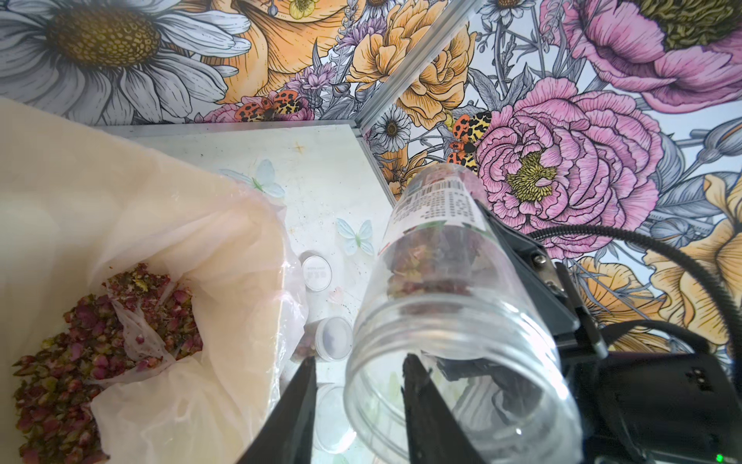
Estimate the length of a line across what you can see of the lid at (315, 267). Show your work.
Actual span ≈ 6.5 cm
Endpoints: (313, 255), (320, 290)
Apparent span = √((320 − 313)² + (290 − 255)²) = 36 px
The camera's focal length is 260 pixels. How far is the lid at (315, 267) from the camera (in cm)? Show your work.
Depth = focal length × actual span / apparent span = 260 × 6.5 / 36 = 46.9 cm
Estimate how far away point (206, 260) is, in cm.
26.3
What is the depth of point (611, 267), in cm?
52.3
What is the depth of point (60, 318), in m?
0.279
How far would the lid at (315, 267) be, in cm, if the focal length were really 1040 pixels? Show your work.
Depth = focal length × actual span / apparent span = 1040 × 6.5 / 36 = 187.8 cm
